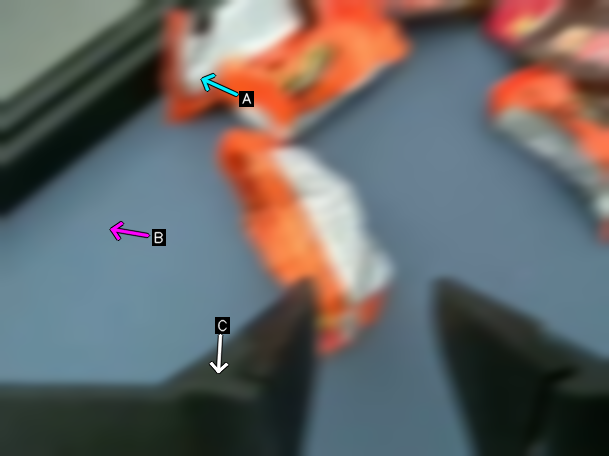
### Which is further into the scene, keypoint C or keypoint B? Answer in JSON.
{"value": "keypoint B"}

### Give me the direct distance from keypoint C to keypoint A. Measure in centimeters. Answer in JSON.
{"value_cm": 12}

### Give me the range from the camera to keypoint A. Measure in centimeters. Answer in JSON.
{"value_cm": 15}

